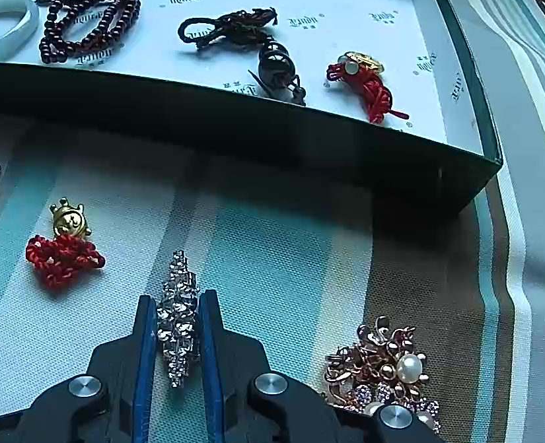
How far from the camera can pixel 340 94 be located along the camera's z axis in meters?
0.187

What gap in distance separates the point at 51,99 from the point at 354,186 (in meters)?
0.128

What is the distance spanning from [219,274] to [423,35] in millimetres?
203

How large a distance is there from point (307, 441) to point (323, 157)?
0.106 metres

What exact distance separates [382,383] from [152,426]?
7.1 cm

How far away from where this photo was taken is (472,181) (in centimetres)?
14.3

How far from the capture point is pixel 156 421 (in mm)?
108

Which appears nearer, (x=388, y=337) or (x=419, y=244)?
(x=388, y=337)

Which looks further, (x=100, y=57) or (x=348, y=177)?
(x=100, y=57)

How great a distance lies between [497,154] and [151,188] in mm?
134

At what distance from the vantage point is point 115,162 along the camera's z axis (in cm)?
15.1

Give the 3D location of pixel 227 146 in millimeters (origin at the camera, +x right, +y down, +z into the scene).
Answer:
(-17, -29, 153)

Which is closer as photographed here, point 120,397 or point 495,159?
point 120,397

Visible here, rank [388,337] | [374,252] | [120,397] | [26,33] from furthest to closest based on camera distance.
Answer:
1. [26,33]
2. [374,252]
3. [388,337]
4. [120,397]

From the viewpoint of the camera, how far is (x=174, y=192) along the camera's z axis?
0.485ft

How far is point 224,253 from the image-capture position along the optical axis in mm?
139

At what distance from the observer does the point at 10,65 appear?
0.123 m

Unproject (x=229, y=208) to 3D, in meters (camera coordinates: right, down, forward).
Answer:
(-0.016, -0.005, 0.148)

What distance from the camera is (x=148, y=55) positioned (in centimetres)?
18.4

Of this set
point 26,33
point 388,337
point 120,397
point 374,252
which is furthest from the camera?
point 26,33

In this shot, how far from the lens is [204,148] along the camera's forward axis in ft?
0.515

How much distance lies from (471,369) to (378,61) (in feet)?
0.522

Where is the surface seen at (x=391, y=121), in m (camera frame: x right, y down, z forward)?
(0.058, -0.046, 0.182)
